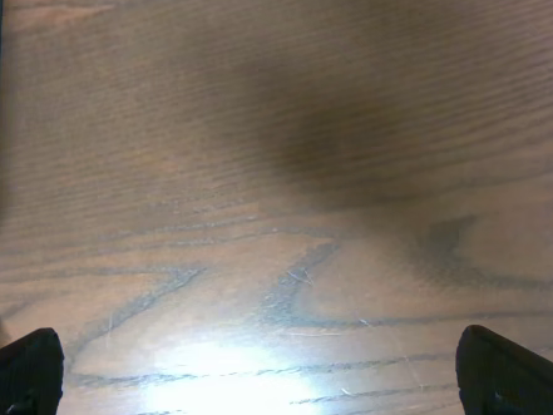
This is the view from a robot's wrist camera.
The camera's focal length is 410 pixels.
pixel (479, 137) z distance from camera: 242 mm
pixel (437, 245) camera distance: 238 mm
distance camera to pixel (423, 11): 252 mm
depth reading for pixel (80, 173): 254 mm
